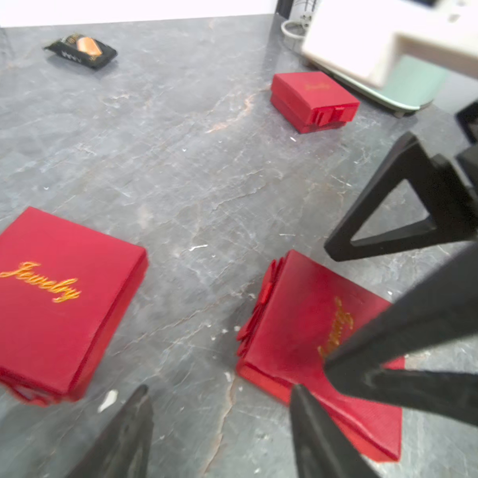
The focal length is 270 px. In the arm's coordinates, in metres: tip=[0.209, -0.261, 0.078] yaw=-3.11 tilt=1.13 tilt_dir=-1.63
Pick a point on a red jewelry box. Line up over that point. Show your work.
Red jewelry box: at (21, 324)
Spot straight below the gripper: (194, 419)
Gap right in the image ≈ -0.094 m
Gap up in the image ≈ 0.034 m
Image right, in the arm's axes = (cos(yaw), sin(yaw)) = (cos(-3.11), sin(-3.11)) = (-1.000, -0.032)
Image up, in the arm's axes = (-sin(yaw), cos(yaw)) = (0.032, -1.000)
Move = gap right * image right + gap up * image up = -0.094 * (-1.000, -0.032) + 0.034 * (0.032, -1.000) = (0.095, -0.031) m
Target = tip + move = (0.209, -0.261) + (0.095, -0.031) = (0.304, -0.292) m
Distance to move = sqrt(0.095^2 + (-0.031)^2) = 0.100 m
Lined up before moving (within 0.02 m)? 0.100 >= 0.02, so no
